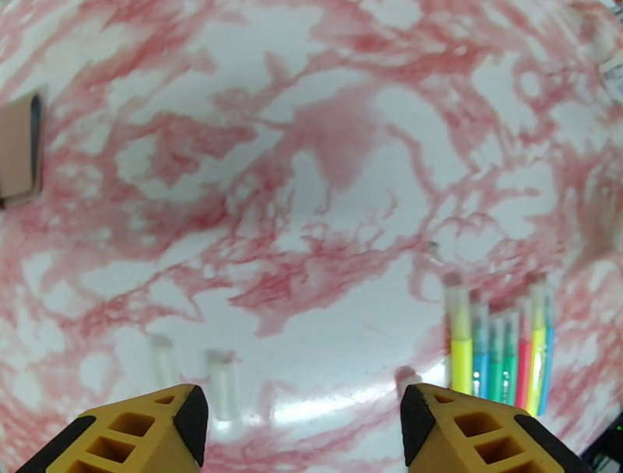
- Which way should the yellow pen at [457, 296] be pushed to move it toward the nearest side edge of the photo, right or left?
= right
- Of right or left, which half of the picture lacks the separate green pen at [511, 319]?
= left
